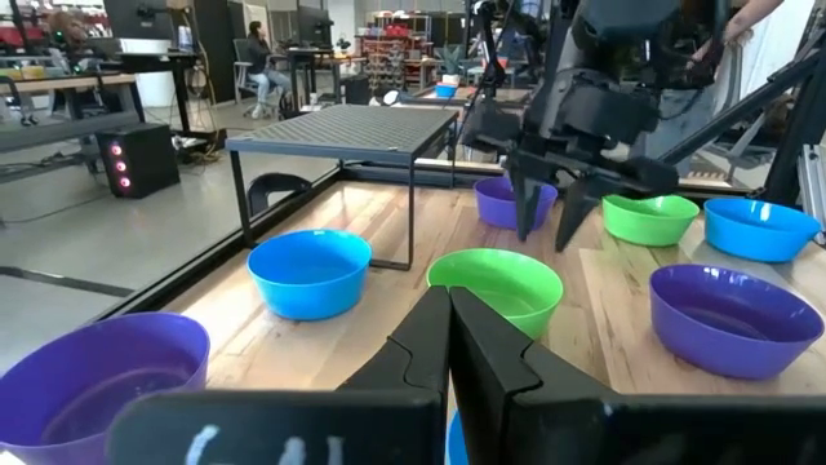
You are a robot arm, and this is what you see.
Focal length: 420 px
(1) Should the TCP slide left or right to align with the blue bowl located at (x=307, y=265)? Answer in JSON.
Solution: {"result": "left"}
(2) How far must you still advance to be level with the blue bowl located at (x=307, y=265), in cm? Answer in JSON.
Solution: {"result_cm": 32.5}
